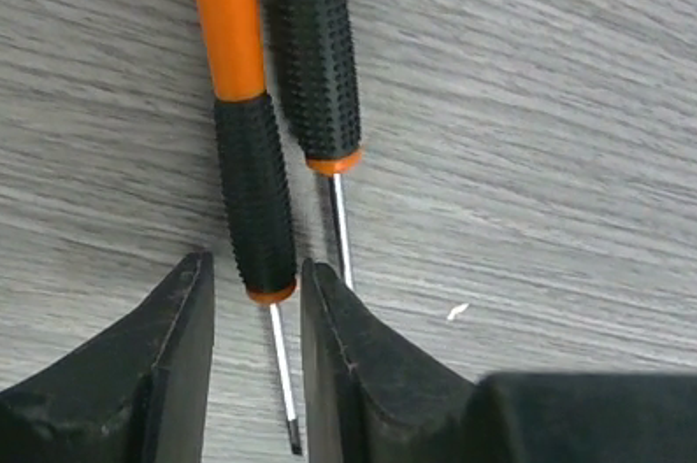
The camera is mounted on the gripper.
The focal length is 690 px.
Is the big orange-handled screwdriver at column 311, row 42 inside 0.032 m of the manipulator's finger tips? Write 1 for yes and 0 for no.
0
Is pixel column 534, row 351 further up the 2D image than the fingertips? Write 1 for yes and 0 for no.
0
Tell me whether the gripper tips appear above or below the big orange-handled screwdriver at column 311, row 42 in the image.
below
